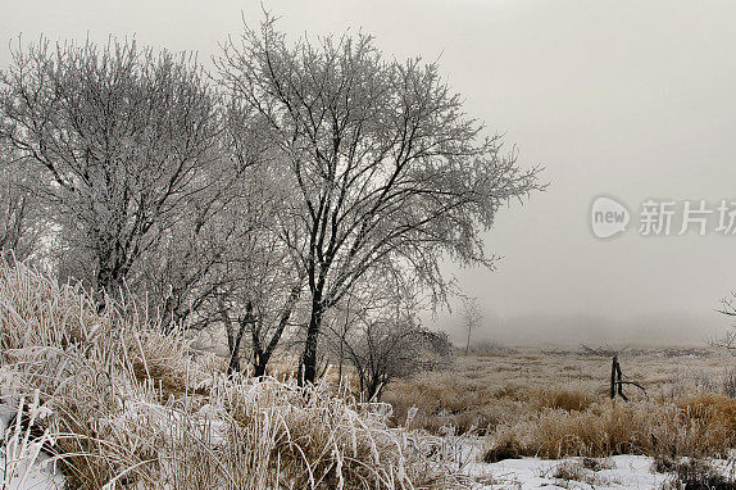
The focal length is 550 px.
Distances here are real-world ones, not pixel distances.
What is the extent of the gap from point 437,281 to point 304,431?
11.8 m

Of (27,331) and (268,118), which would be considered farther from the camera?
(268,118)

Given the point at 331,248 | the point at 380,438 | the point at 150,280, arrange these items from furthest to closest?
the point at 331,248, the point at 150,280, the point at 380,438

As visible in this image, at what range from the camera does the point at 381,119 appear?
15.1 m

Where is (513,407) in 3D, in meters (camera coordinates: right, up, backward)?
(4.52, -5.02, -17.56)

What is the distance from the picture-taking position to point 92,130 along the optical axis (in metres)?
11.1

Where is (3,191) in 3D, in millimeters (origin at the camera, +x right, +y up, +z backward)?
(-10147, 1493, -15246)

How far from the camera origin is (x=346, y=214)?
48.5 ft

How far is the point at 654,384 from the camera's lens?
61.3 ft

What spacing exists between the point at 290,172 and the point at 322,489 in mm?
11562

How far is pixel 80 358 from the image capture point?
346cm

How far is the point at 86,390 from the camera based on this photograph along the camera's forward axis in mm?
3199

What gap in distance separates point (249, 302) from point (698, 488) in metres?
9.79

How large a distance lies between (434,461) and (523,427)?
691cm

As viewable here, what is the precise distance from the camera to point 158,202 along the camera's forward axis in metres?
11.2

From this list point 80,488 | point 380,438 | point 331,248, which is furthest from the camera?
point 331,248

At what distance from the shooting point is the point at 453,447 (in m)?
3.95

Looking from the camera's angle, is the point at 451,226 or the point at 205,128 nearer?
the point at 205,128

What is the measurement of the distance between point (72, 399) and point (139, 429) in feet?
1.62

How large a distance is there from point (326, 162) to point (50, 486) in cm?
1277

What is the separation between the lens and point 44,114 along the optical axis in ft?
37.5

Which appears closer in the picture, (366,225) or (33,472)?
(33,472)

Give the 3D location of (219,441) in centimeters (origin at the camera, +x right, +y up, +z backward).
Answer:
(-81, -107, -309)
